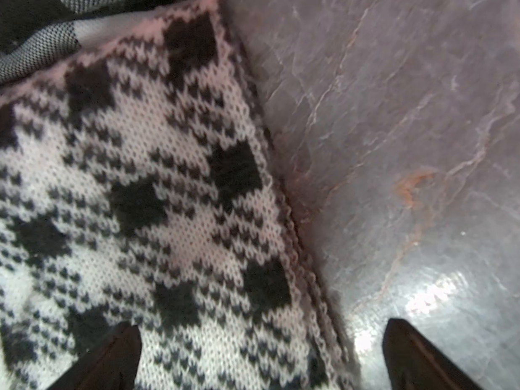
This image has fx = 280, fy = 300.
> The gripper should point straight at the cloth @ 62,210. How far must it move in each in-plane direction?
left: 8.7 cm, up: 2.1 cm
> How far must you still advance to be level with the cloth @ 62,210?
4.2 cm
